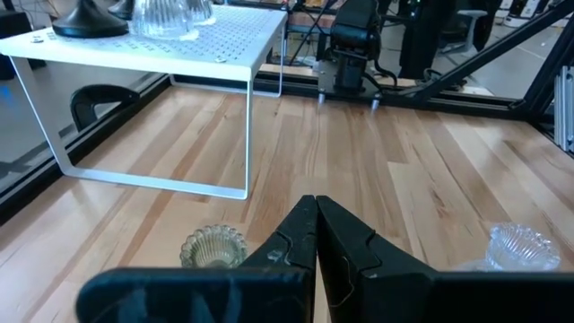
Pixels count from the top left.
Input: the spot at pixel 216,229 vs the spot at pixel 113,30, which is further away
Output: It would be the spot at pixel 113,30.
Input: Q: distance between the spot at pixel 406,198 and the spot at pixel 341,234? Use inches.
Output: The distance is about 12.7 inches.
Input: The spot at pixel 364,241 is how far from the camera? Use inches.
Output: I'd say 2.7 inches.
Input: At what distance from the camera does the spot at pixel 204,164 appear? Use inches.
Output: 15.4 inches or so.
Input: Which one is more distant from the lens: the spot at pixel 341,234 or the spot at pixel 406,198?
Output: I think the spot at pixel 406,198.
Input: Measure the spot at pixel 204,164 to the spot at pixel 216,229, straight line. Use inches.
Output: I get 8.6 inches.
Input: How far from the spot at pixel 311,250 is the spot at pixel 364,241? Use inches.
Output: Best guess: 0.5 inches.
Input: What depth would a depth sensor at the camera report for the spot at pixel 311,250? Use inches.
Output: I'd say 2.6 inches.
